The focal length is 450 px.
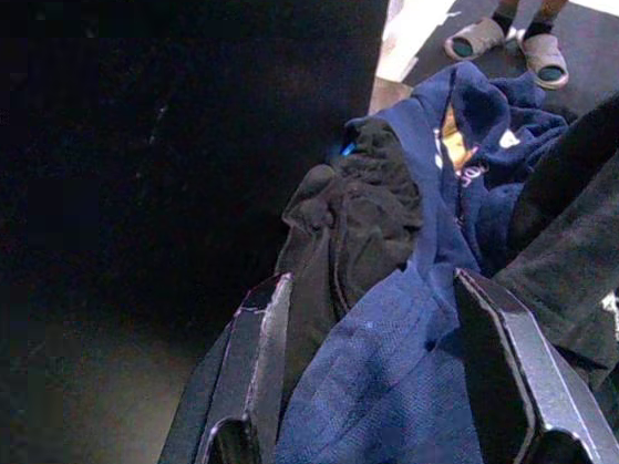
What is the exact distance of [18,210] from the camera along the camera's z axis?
4.30 inches

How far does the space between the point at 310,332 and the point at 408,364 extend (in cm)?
4.9

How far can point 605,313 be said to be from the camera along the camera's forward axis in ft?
0.697

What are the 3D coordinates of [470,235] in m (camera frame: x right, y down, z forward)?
(0.119, 0.003, 0.335)

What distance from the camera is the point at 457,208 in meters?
0.348

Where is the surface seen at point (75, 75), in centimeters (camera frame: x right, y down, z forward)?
(-5.6, -3.7, 10.8)

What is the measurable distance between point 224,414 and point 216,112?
129 mm

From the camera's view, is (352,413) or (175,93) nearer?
(175,93)

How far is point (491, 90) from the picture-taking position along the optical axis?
35.1cm

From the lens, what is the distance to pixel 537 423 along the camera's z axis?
0.213 ft

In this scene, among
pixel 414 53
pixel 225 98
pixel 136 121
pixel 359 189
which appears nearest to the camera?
pixel 136 121

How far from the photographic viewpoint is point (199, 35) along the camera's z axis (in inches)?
5.70

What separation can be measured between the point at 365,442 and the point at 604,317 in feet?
0.432

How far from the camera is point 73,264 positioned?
13.5cm

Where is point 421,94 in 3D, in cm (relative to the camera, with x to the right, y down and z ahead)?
(9.2, -11.3, 37.2)

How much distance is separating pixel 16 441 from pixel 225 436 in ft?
0.378

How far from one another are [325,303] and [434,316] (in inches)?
2.02

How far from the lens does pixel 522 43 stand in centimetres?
137.7

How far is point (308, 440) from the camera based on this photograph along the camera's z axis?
0.180m

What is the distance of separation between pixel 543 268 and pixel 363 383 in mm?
106

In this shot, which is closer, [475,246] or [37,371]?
[37,371]

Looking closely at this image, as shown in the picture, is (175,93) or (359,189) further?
(359,189)

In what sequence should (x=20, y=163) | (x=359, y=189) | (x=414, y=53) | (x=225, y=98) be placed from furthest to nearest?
(x=414, y=53) > (x=359, y=189) > (x=225, y=98) > (x=20, y=163)
